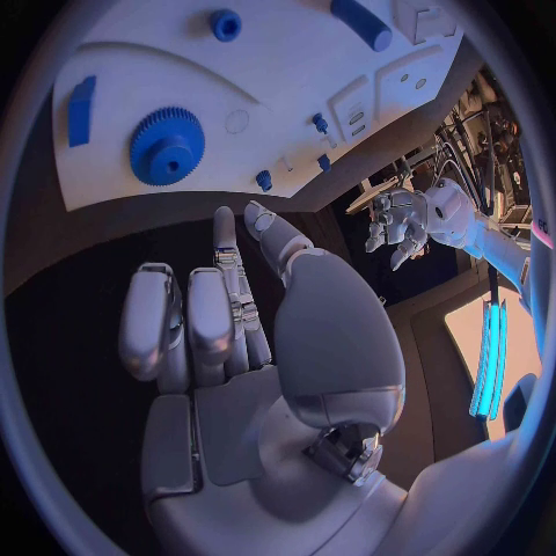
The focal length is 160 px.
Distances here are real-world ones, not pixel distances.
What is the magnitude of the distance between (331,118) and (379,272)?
121.47 inches

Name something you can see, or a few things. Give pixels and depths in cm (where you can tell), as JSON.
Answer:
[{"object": "board", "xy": [290, 70]}, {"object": "blue gear", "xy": [167, 144], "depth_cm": 7.7}]

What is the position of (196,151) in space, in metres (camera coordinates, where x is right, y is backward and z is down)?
(-0.062, -0.100, -0.082)

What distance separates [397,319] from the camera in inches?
85.55

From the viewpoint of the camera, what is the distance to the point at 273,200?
0.360 meters

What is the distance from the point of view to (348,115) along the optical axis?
146 mm

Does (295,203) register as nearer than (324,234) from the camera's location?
Yes

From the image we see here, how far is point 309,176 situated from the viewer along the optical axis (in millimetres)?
306

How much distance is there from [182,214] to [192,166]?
12.3 cm

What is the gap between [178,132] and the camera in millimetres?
79

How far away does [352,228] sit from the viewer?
8.421ft

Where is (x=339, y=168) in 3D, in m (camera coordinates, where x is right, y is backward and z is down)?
(0.168, -0.340, -0.224)

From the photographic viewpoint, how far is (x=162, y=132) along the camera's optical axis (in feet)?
0.238

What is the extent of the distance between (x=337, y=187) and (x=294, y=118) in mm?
438

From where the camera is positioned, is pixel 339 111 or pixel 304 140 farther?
pixel 304 140

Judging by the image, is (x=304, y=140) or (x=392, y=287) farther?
(x=392, y=287)

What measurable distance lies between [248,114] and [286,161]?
0.101 m

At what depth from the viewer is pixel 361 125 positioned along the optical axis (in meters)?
0.174
